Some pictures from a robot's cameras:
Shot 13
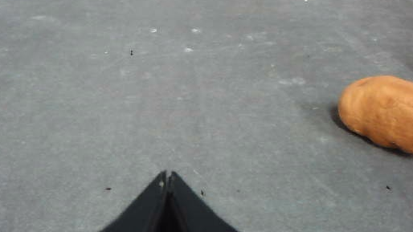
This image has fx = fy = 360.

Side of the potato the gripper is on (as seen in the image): left
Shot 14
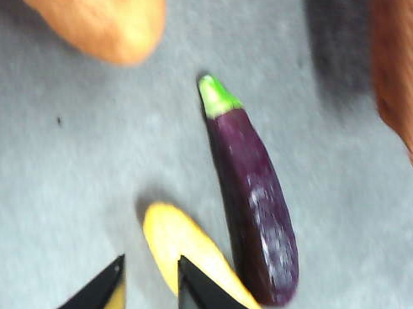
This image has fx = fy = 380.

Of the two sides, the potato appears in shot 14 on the left.
